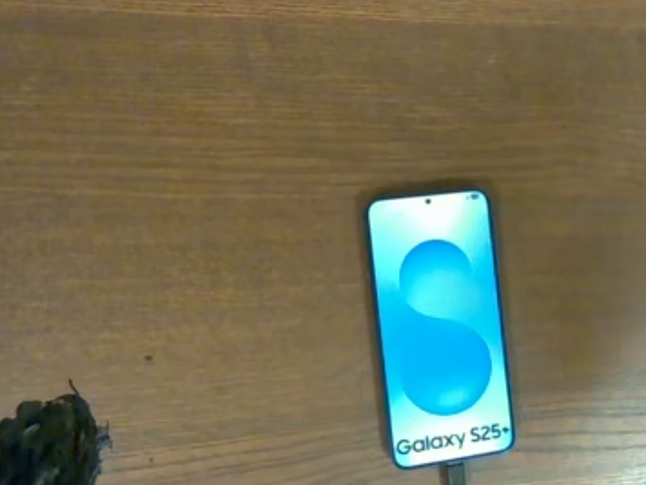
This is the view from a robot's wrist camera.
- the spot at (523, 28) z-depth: 357 millimetres
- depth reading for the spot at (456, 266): 343 millimetres
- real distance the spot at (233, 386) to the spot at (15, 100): 197 millimetres
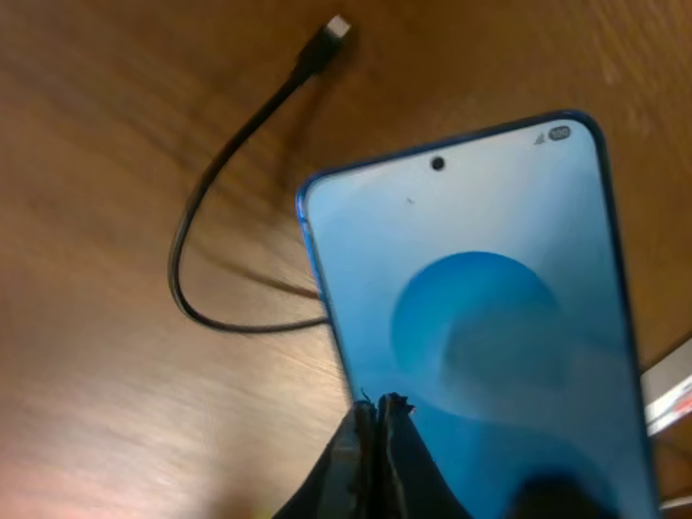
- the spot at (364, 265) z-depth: 121 millimetres
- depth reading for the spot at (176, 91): 201 millimetres
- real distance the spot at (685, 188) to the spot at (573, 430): 234 millimetres
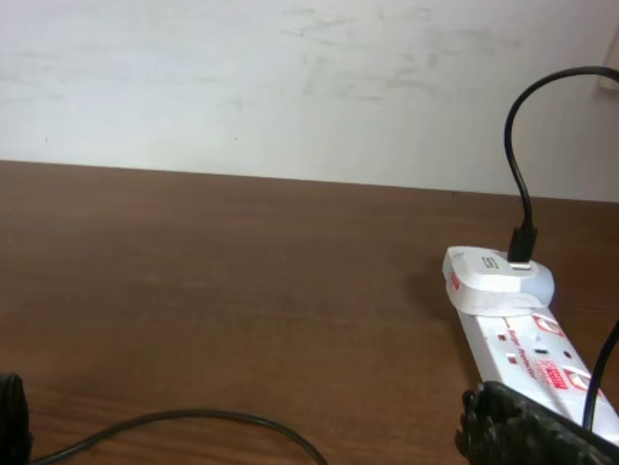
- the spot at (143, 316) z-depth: 362 millimetres
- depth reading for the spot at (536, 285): 360 millimetres
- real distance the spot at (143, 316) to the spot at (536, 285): 300 millimetres
